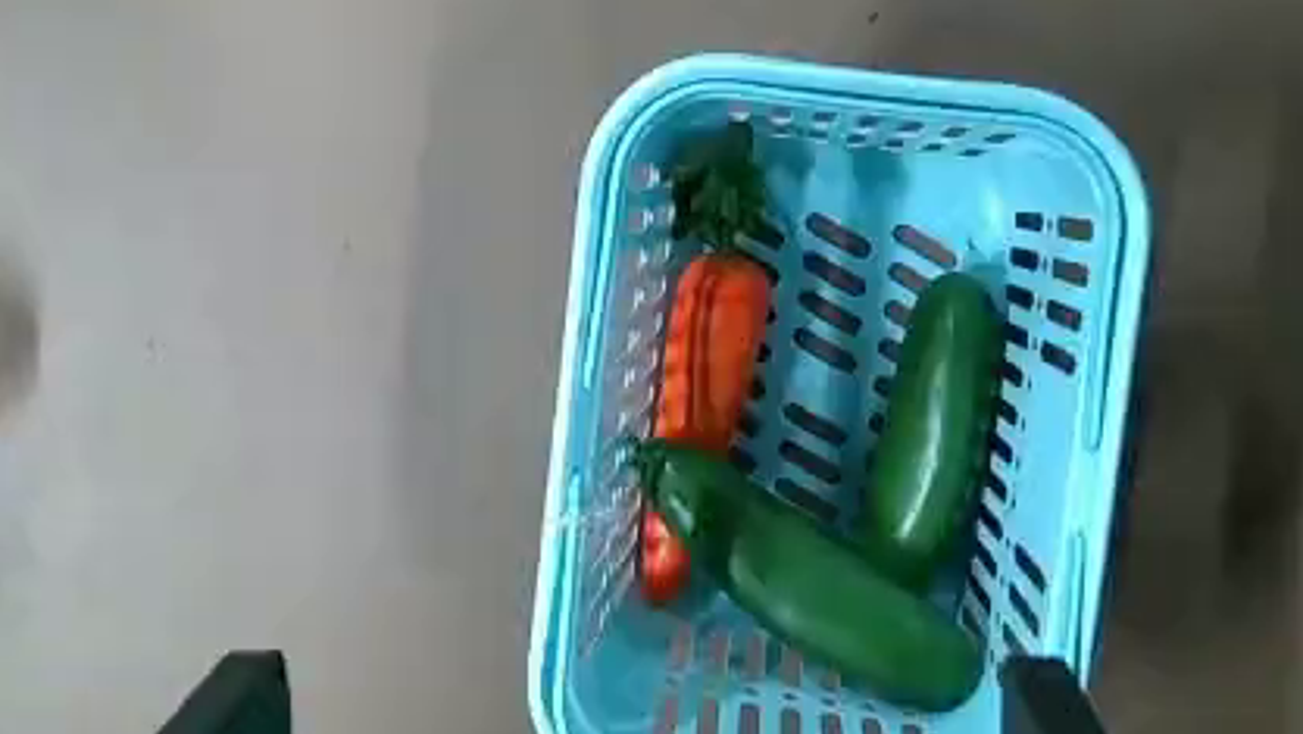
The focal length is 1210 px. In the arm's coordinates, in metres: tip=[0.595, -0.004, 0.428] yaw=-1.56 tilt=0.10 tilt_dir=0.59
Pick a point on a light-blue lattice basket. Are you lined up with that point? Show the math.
Light-blue lattice basket: pixel (604, 523)
Spot straight below the gripper: (751, 335)
Gap right in the image ~ -0.058 m
Gap up in the image ~ -0.068 m
Image right, in the arm's axes = (cos(yaw), sin(yaw)) = (cos(-1.56), sin(-1.56)) = (0.011, -1.000)
Image up, in the arm's axes = (-sin(yaw), cos(yaw)) = (1.000, 0.011)
Move = gap right * image right + gap up * image up = -0.058 * (0.011, -1.000) + (-0.068) * (1.000, 0.011) = (-0.069, 0.057) m
Goal = tip + move = (0.595, -0.004) + (-0.069, 0.057) = (0.526, 0.053) m
Distance to move = sqrt((-0.069)**2 + 0.057**2) = 0.089 m
Lined up (within 0.02 m)? 0.089 >= 0.02, so no
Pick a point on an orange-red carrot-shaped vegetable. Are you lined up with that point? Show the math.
Orange-red carrot-shaped vegetable: pixel (710, 351)
Spot straight below the gripper: (751, 335)
Gap right in the image ~ -0.018 m
Gap up in the image ~ -0.007 m
Image right, in the arm's axes = (cos(yaw), sin(yaw)) = (cos(-1.56), sin(-1.56)) = (0.011, -1.000)
Image up, in the arm's axes = (-sin(yaw), cos(yaw)) = (1.000, 0.011)
Move = gap right * image right + gap up * image up = -0.018 * (0.011, -1.000) + (-0.007) * (1.000, 0.011) = (-0.007, 0.018) m
Goal = tip + move = (0.595, -0.004) + (-0.007, 0.018) = (0.588, 0.014) m
Distance to move = sqrt((-0.007)**2 + 0.018**2) = 0.019 m
Lined up (within 0.02 m)? 0.019 < 0.02, so yes
